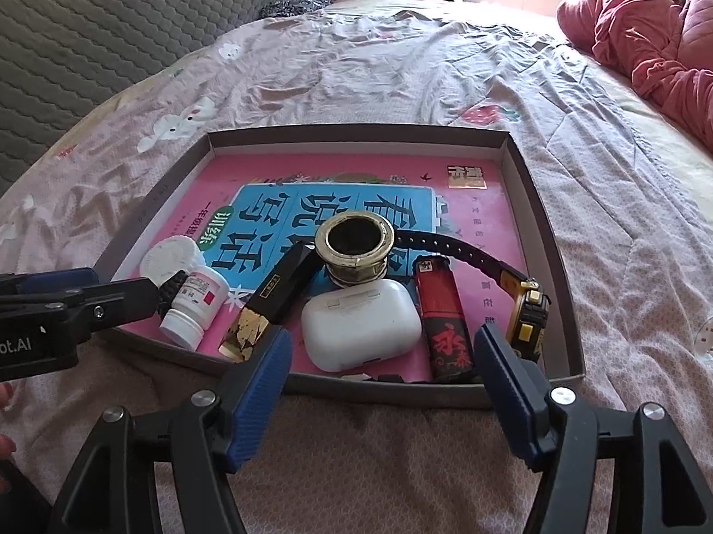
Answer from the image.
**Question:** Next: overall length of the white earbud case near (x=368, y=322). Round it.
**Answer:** In the real world, the longest dimension of the white earbud case near (x=368, y=322) is about 2 inches.

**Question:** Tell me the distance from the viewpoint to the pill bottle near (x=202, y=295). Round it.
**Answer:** The pill bottle near (x=202, y=295) lies at roughly 7 inches from the camera.

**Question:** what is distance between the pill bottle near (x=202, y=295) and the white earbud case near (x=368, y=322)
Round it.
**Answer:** The white earbud case near (x=368, y=322) lies at a distance from the pill bottle near (x=202, y=295) of about 4 inches.

